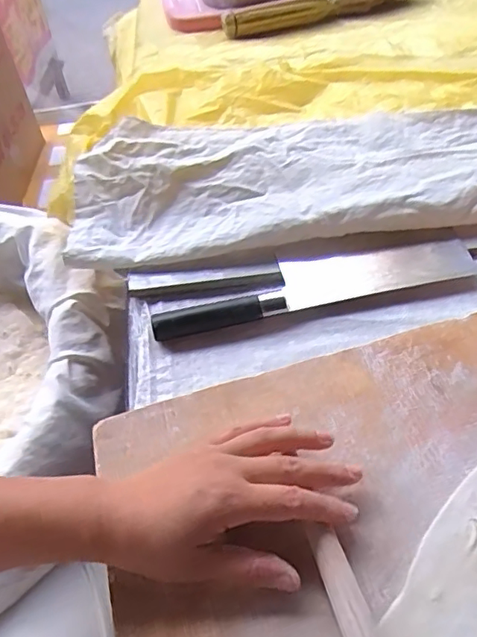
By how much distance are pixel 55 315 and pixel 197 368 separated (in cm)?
19.7

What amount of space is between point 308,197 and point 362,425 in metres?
0.237

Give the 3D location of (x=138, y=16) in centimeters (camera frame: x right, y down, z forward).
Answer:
(-17.2, -51.9, 95.1)

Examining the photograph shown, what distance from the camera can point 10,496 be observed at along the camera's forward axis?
332 millimetres

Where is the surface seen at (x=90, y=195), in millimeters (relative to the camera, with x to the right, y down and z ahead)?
(-149, -124, 570)

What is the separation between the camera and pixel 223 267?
530mm

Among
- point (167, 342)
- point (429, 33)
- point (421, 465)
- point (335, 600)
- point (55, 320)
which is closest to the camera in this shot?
point (335, 600)

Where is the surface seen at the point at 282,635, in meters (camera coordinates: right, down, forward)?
(0.025, 0.181, 0.330)

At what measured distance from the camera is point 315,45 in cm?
75.8

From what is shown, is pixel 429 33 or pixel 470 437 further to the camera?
pixel 429 33

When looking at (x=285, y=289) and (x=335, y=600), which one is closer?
(x=335, y=600)

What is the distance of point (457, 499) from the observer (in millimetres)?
366

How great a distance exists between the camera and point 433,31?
30.04 inches

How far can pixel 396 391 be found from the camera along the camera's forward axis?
16.71 inches

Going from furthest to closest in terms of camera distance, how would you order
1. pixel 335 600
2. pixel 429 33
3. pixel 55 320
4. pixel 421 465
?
pixel 429 33 → pixel 55 320 → pixel 421 465 → pixel 335 600

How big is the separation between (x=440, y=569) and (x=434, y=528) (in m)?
0.024

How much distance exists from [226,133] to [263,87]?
90 mm

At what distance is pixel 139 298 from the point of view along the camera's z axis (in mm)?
522

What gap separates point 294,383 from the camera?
1.436 feet

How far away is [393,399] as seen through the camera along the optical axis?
0.420 metres

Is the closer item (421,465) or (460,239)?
(421,465)

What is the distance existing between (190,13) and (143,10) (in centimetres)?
9.2

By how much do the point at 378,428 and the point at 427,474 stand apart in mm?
45
